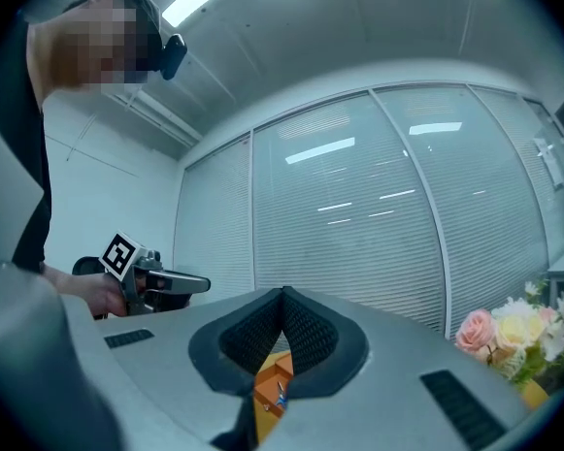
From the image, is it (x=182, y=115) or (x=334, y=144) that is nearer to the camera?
(x=334, y=144)

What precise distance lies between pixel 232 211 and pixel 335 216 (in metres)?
0.755

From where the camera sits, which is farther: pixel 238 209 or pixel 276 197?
pixel 238 209

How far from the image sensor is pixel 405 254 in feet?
1.955

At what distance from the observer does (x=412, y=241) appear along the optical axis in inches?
23.24

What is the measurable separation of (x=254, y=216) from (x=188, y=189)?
1.003 metres

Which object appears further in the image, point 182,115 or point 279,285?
point 182,115

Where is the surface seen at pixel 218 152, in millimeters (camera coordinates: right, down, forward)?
(-661, -752, 1351)

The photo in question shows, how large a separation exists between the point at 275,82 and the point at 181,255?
2.146m

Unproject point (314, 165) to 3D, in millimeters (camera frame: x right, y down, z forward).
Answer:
(211, -393, 899)

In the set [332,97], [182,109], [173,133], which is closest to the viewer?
[332,97]

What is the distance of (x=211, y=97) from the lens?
1.586 m

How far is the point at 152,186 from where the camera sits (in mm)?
1371

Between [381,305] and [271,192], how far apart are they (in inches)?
36.66

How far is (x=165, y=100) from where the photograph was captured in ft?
4.223

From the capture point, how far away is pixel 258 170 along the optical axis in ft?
3.552

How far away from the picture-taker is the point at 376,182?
0.714m

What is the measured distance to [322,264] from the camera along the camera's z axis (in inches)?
30.40

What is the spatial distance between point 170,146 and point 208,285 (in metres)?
2.284

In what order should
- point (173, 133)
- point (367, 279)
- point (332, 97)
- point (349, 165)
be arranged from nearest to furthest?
point (367, 279)
point (349, 165)
point (332, 97)
point (173, 133)

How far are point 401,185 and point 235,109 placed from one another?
185.3cm

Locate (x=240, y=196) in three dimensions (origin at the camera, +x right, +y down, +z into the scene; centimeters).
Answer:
(-32.6, -22.5, 110.2)

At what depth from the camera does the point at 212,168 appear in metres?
1.338
